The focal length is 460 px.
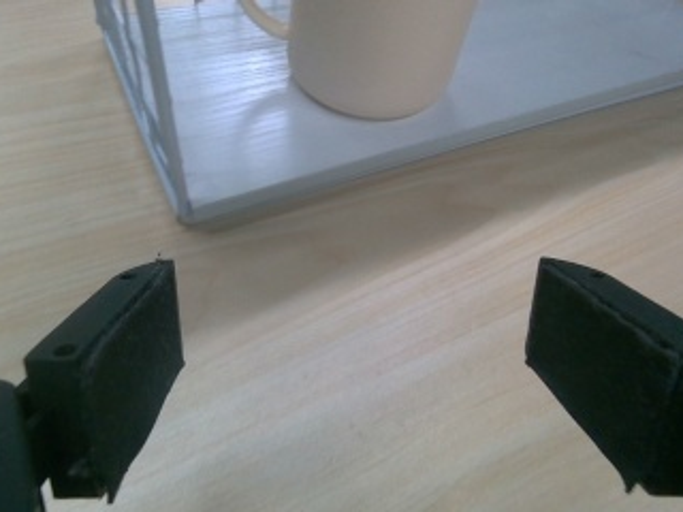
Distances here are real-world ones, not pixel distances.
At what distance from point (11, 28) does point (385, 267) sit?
258mm

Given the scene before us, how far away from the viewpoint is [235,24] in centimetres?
26.3

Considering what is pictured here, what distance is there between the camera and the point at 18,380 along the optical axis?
0.145 metres

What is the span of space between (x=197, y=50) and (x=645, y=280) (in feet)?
0.814

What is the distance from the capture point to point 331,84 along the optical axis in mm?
214

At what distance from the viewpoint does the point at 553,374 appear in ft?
0.301

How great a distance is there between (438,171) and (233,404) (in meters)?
0.152

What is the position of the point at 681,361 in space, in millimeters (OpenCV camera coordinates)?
(46, 14, 66)

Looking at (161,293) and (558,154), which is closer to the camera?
(161,293)

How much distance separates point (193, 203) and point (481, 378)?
130 millimetres

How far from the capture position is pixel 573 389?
0.284 ft

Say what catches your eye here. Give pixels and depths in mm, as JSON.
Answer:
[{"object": "tan mug", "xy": [370, 54], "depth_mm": 200}]

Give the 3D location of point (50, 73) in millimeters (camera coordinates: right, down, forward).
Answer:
(-157, -99, 238)

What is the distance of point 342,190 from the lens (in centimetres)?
22.1

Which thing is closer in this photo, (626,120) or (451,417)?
(451,417)

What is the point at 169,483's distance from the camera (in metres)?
0.139

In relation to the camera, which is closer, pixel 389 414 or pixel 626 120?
pixel 389 414

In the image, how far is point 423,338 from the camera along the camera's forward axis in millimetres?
182
